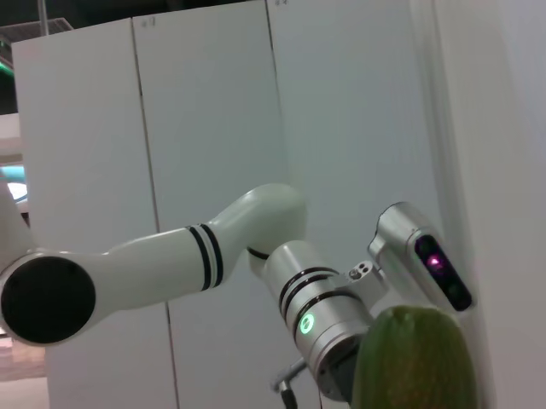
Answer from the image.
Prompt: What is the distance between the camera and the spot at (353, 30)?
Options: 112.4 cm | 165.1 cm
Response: 112.4 cm

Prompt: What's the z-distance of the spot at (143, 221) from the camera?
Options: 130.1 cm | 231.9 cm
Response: 130.1 cm

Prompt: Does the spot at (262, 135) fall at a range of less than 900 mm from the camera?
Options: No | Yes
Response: No

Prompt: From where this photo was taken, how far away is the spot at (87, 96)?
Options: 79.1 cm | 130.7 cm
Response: 130.7 cm

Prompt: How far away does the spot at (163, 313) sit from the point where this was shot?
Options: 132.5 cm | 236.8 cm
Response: 132.5 cm

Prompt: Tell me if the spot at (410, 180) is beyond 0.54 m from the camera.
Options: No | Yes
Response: Yes

